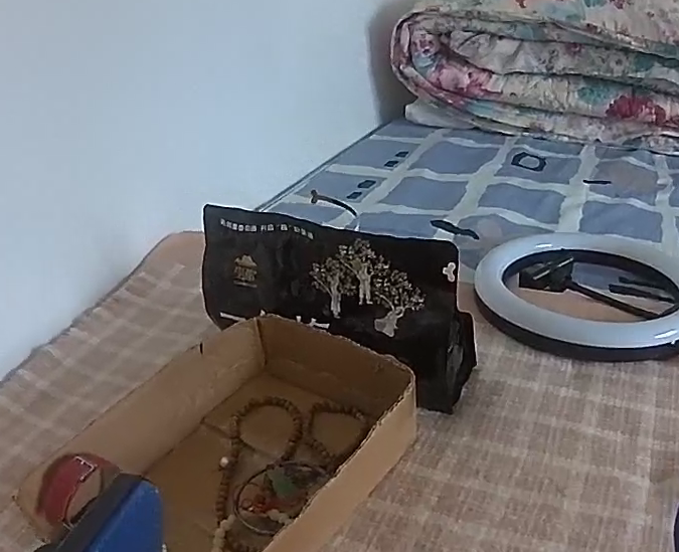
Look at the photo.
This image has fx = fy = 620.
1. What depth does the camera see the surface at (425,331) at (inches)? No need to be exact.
18in
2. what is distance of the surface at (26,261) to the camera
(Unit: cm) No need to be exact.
59cm
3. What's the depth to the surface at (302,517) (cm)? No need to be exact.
34cm
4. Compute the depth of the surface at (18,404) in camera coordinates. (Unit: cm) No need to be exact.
53cm
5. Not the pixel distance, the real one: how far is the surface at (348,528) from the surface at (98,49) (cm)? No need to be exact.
55cm
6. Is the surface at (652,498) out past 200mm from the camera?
yes
